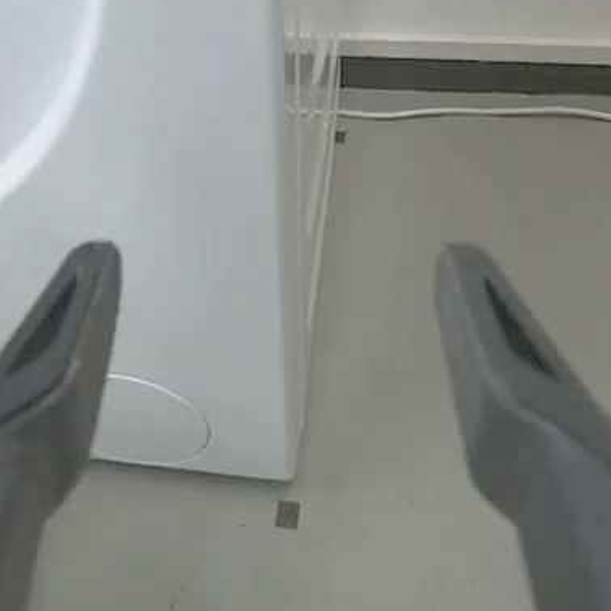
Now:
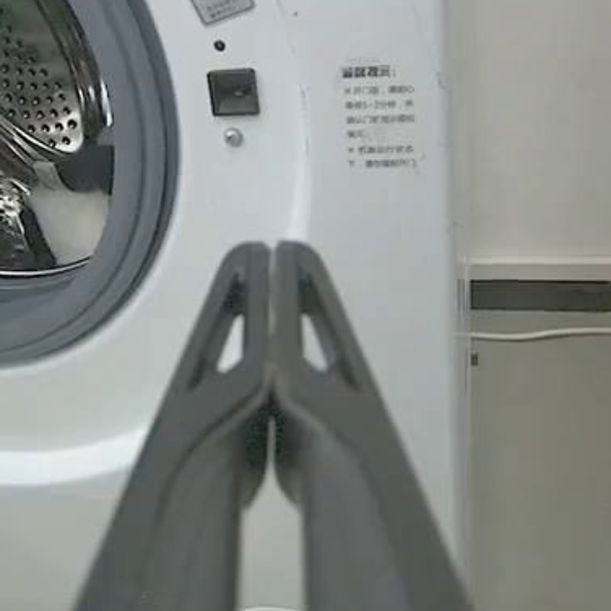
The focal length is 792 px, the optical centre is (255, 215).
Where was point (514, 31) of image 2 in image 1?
out of view
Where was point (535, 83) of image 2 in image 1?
out of view
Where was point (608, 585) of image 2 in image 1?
[442, 350]
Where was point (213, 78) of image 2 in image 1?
out of view
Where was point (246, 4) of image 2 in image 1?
out of view
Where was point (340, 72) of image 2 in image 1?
out of view
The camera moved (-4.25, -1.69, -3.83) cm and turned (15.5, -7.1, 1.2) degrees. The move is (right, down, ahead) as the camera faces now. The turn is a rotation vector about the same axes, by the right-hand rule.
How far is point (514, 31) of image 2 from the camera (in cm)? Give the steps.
Match in image 1: out of view, so can't triangulate
Depth by eye ≈ 82.9 cm
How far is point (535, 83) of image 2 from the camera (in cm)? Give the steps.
Match in image 1: out of view, so can't triangulate
Depth by eye ≈ 84.5 cm
